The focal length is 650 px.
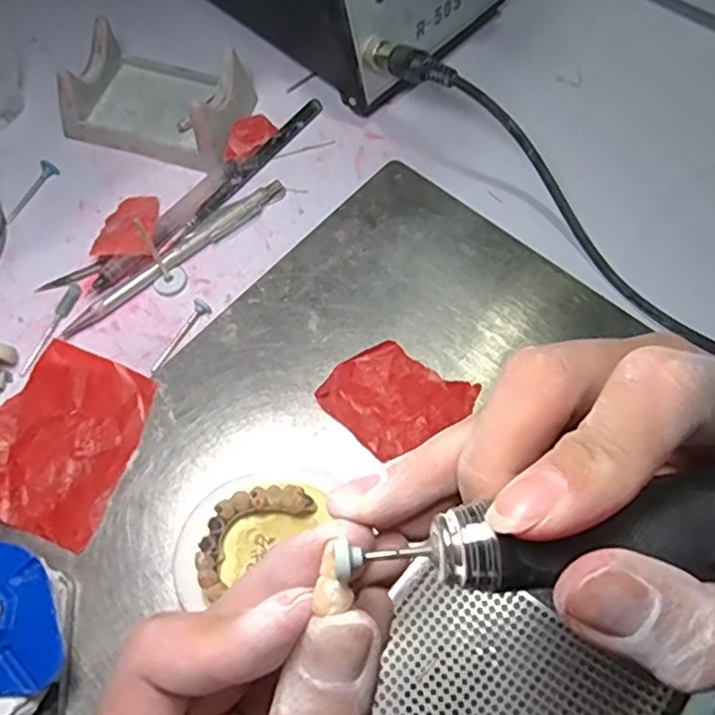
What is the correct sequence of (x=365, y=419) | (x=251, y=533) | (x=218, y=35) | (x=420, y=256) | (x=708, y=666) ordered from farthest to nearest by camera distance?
1. (x=218, y=35)
2. (x=420, y=256)
3. (x=365, y=419)
4. (x=251, y=533)
5. (x=708, y=666)

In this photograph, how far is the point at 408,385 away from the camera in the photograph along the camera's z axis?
1.042 feet

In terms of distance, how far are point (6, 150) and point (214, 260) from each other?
149 mm

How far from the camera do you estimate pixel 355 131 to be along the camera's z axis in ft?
1.265

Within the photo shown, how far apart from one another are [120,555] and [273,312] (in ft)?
0.437

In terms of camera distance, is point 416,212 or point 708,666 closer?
point 708,666

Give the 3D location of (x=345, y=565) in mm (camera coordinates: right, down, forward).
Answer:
(-2, 43, 139)

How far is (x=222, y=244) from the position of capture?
35.0cm

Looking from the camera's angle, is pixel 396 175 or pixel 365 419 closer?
pixel 365 419

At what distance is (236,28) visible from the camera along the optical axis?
16.24 inches

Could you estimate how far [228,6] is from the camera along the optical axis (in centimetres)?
40.6

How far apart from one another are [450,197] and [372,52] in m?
0.092

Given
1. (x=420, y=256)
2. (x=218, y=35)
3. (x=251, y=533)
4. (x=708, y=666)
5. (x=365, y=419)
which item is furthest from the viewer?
(x=218, y=35)

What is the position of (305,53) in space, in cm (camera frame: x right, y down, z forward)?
(-3.2, -18.6, 38.4)

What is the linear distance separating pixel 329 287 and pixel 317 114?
0.122 metres

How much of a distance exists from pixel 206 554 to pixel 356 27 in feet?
0.903

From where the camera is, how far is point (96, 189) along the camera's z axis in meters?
0.363

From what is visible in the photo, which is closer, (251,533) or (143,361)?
(251,533)

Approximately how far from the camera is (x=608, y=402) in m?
0.138

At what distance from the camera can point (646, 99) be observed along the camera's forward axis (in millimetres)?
394

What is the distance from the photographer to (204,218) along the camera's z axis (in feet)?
1.158

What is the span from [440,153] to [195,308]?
0.171 metres

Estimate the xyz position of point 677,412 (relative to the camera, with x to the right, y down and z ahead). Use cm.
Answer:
(6.4, 1.1, 13.1)
